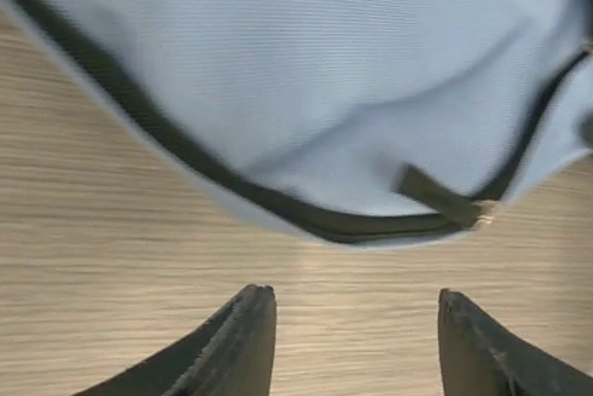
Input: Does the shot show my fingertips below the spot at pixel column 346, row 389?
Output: no
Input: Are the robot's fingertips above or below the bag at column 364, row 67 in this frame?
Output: below
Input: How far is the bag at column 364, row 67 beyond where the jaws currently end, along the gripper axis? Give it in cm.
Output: 10.2
